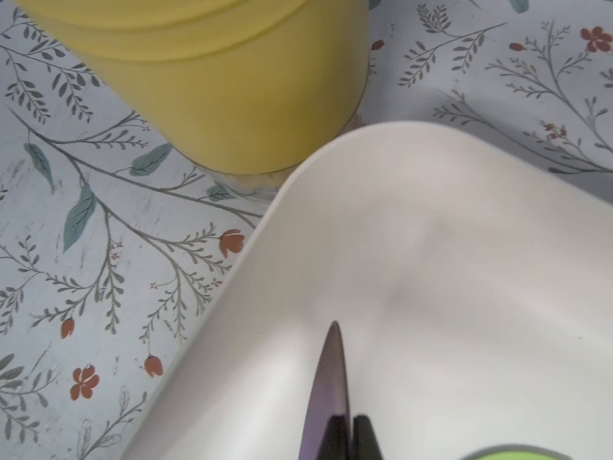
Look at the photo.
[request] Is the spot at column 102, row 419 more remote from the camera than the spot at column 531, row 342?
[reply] yes
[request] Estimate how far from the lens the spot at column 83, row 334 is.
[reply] It's 20.4 cm away.
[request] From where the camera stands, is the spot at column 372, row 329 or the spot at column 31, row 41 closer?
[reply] The spot at column 372, row 329 is nearer.
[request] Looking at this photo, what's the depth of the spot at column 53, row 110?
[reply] Its depth is about 25.0 cm.
